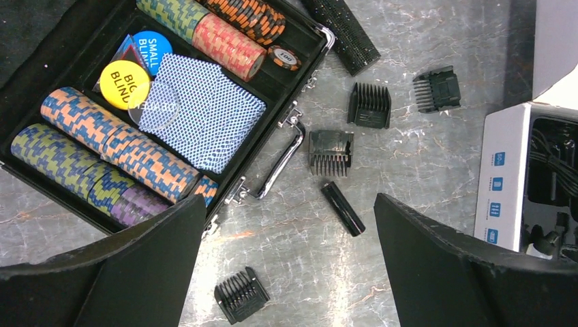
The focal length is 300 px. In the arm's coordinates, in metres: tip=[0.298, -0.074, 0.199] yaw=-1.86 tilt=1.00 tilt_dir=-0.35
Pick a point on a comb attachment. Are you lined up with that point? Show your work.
Comb attachment: at (438, 97)
Where the gripper would land, going straight down: (274, 199)
Error right in the picture ≈ 0.197 m
Error up in the picture ≈ 0.122 m
Picture right, in the arm's axes = (cos(yaw), sin(yaw)) = (cos(-1.86), sin(-1.86)) = (-0.285, -0.958)
Picture up, in the arm's axes = (-sin(yaw), cos(yaw)) = (0.958, -0.285)
Move = error right · picture right + error up · picture up = 0.197 · (-0.285, -0.958) + 0.122 · (0.958, -0.285) = (0.061, -0.223) m
New position = tip + move = (0.298, -0.074) + (0.061, -0.223) = (0.359, -0.297) m
Length of the move = √(0.061² + (-0.223)²) = 0.231 m
Lined up (within 0.02 m)? 0.231 ≥ 0.02, so no
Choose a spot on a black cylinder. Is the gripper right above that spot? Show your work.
Black cylinder: at (354, 225)
Where the gripper would land, going straight down: (274, 199)
Error right in the picture ≈ 0.089 m
Error up in the picture ≈ -0.028 m
Picture right, in the arm's axes = (cos(yaw), sin(yaw)) = (cos(-1.86), sin(-1.86)) = (-0.285, -0.958)
Picture up, in the arm's axes = (-sin(yaw), cos(yaw)) = (0.958, -0.285)
Move = error right · picture right + error up · picture up = 0.089 · (-0.285, -0.958) + (-0.028) · (0.958, -0.285) = (-0.052, -0.077) m
New position = tip + move = (0.298, -0.074) + (-0.052, -0.077) = (0.246, -0.151) m
Length of the move = √((-0.052)² + (-0.077)²) = 0.093 m
Lined up (within 0.02 m)? 0.093 ≥ 0.02, so no
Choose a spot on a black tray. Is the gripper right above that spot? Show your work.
Black tray: at (69, 59)
Where the gripper would land, going straight down: (274, 199)
Error right in the picture ≈ -0.202 m
Error up in the picture ≈ 0.136 m
Picture right, in the arm's axes = (cos(yaw), sin(yaw)) = (cos(-1.86), sin(-1.86)) = (-0.285, -0.958)
Picture up, in the arm's axes = (-sin(yaw), cos(yaw)) = (0.958, -0.285)
Move = error right · picture right + error up · picture up = -0.202 · (-0.285, -0.958) + 0.136 · (0.958, -0.285) = (0.188, 0.155) m
New position = tip + move = (0.298, -0.074) + (0.188, 0.155) = (0.486, 0.081) m
Length of the move = √(0.188² + 0.155²) = 0.244 m
Lined up (within 0.02 m)? 0.244 ≥ 0.02, so no
